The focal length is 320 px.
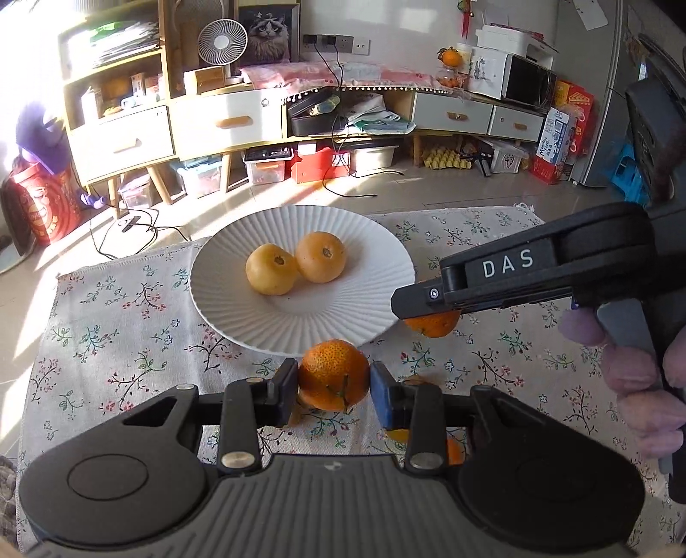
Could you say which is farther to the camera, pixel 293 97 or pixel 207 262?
pixel 293 97

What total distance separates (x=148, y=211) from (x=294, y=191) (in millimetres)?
559

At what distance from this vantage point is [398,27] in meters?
1.044

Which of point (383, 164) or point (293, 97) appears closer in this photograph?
point (293, 97)

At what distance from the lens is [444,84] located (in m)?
1.132

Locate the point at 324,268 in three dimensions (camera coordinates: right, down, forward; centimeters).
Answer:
(-0.7, -2.3, 29.8)

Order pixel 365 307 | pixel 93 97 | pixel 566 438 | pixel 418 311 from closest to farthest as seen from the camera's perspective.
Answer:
pixel 566 438, pixel 418 311, pixel 365 307, pixel 93 97

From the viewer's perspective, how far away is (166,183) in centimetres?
103.1

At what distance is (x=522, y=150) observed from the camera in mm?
1371

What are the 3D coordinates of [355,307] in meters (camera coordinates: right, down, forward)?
(0.020, 0.013, 0.282)

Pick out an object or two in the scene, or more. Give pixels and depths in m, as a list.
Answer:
- floral-clothed bench (128, 326): 0.264 m
- white ribbed plate (274, 322): 0.267 m
- mandarin (333, 373): 0.134 m

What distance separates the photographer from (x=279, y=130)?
100.8 centimetres

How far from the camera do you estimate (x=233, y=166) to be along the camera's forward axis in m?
1.089

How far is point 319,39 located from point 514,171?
3.982ft

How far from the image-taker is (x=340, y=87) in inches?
37.75

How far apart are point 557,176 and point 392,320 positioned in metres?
1.896

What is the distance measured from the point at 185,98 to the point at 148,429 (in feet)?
3.481

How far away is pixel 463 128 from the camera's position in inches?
48.36
